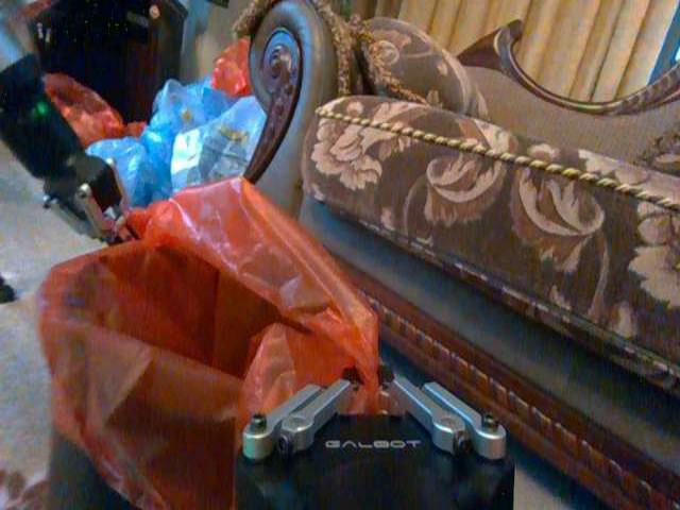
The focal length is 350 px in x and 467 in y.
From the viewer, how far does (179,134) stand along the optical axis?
109.7 cm

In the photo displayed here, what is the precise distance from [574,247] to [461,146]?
0.224 m

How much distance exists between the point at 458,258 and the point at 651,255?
0.861 feet

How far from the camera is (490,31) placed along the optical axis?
208.1cm

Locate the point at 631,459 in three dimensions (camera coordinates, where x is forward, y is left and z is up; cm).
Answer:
(55.4, -46.7, -24.0)

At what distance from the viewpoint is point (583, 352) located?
1.906 ft

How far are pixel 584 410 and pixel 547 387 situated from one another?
6.0 cm

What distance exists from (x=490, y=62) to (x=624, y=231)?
48.11 inches

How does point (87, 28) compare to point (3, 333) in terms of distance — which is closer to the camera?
point (3, 333)

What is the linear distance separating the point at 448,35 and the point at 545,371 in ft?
6.784

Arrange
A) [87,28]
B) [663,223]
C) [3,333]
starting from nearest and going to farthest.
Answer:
[663,223], [3,333], [87,28]

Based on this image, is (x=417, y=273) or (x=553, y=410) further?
(x=417, y=273)

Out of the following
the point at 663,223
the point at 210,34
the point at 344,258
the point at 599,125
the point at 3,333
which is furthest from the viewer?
the point at 210,34

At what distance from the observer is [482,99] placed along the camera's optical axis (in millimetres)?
1328

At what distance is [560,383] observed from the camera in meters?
0.610

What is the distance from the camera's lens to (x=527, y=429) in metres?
0.625

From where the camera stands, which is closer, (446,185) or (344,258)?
(446,185)

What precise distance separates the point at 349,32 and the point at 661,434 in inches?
35.15

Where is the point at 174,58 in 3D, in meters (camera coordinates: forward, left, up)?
(2.094, 1.031, 0.932)

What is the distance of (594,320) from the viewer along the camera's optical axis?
497 millimetres

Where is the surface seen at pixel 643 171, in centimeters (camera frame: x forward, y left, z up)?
(51.7, -45.4, 10.3)

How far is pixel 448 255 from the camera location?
623 millimetres

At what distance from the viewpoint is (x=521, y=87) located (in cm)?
142.3
